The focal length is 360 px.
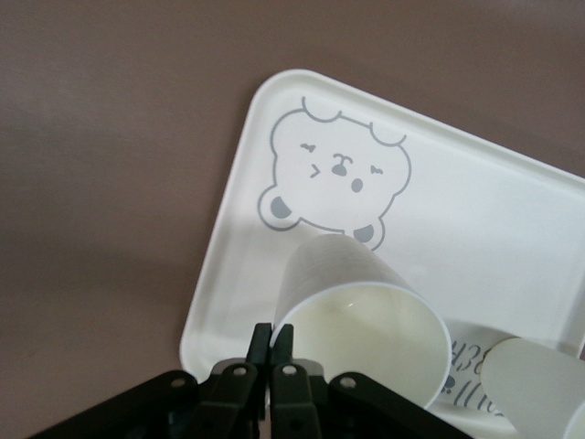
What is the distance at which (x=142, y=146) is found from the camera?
220 mm

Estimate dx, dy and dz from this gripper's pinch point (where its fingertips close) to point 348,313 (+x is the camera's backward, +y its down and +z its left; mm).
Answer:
(-59, -6, -44)

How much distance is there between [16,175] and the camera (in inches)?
8.30

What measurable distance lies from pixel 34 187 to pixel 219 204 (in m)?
0.111

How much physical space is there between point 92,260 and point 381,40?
0.778 feet

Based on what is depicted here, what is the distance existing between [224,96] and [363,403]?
0.192m

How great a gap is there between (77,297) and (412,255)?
0.748 ft

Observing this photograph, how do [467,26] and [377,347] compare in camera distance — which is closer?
[377,347]

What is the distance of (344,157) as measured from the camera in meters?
0.236

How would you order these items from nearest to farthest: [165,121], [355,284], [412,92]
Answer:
[355,284], [165,121], [412,92]

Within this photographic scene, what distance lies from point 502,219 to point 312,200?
148 mm

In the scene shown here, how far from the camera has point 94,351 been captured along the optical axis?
0.230 meters

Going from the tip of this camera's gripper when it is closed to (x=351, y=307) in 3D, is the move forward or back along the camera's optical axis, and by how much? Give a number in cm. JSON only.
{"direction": "forward", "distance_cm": 6.1}

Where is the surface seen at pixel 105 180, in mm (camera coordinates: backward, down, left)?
(-219, -27, 118)

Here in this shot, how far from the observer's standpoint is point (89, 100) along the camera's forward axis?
0.697ft

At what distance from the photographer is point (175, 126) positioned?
0.729 ft

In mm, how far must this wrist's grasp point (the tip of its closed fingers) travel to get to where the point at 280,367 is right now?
45

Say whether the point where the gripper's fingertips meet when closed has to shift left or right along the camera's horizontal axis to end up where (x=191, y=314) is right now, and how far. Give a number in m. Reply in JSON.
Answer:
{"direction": "left", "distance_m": 0.056}

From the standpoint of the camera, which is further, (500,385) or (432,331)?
(500,385)

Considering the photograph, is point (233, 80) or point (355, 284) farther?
point (233, 80)

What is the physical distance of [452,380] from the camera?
0.922 feet

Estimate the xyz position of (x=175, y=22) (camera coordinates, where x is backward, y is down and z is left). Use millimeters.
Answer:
(-215, -123, 73)

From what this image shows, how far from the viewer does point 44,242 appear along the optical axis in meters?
0.217

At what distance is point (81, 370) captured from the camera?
230 millimetres

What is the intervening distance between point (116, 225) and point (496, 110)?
0.275 m

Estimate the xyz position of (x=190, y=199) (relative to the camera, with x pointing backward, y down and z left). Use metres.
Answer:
(-0.229, -0.015, 0.068)

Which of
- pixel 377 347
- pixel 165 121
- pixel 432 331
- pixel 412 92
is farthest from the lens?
pixel 412 92
